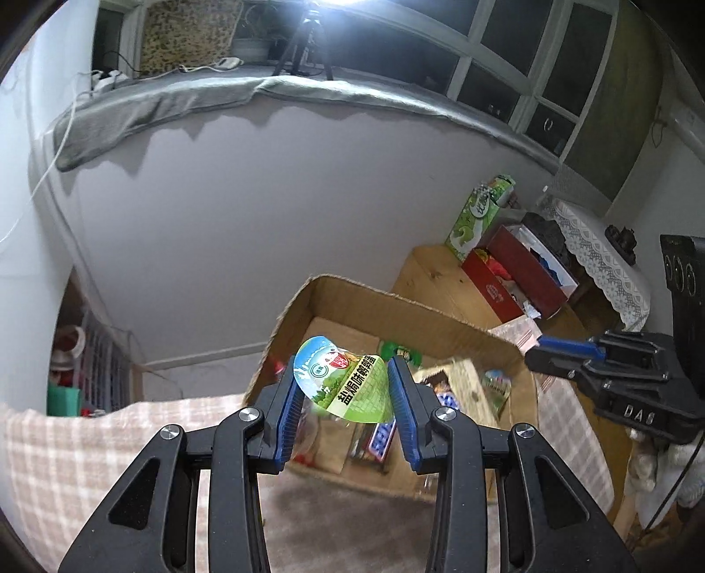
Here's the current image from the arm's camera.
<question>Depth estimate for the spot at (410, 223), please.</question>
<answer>approx. 757mm</answer>
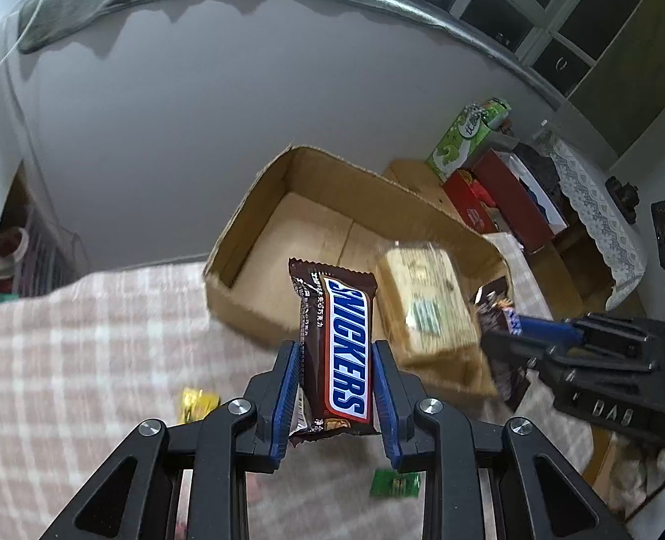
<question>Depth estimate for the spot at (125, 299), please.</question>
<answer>approx. 206mm</answer>
